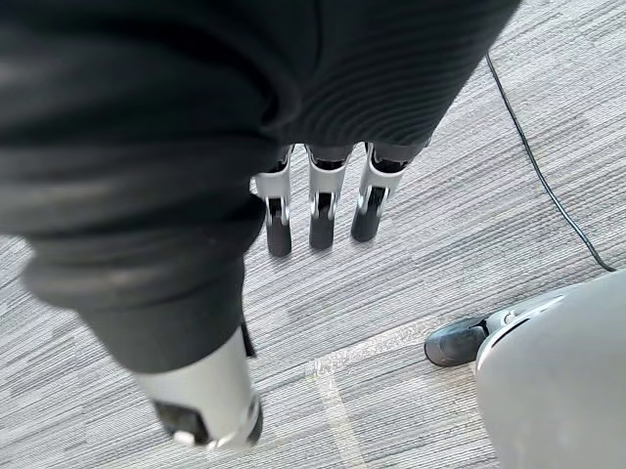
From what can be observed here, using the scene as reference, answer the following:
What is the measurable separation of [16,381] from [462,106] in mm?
1556

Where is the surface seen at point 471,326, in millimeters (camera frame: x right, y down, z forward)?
(257, 123, 454)

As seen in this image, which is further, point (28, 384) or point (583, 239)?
point (28, 384)

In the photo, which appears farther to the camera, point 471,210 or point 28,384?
point 28,384

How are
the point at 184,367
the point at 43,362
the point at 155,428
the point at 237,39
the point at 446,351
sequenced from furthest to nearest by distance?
the point at 43,362 > the point at 155,428 > the point at 446,351 > the point at 184,367 > the point at 237,39

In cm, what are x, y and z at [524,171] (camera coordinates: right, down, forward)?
(39.0, -13.4, 52.3)

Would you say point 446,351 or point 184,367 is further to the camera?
point 446,351

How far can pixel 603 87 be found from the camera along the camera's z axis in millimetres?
497

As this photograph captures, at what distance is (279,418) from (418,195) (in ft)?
1.753

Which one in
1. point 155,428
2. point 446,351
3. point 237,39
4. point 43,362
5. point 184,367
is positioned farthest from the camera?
point 43,362

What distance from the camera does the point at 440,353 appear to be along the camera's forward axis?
49.1cm

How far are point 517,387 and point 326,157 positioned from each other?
185 mm

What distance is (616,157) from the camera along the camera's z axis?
477 millimetres

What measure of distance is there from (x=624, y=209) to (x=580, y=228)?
2.67 inches

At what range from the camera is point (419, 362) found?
535 millimetres

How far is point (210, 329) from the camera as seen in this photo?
64 mm

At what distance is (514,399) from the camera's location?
0.182m

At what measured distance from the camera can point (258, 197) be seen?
0.066 metres

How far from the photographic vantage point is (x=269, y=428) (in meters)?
0.618

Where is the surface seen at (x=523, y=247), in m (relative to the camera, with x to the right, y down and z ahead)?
(0.374, 0.001, 0.505)

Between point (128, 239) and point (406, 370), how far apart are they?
58.4 cm

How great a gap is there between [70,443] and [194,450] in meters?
0.461

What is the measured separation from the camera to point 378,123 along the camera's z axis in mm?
79
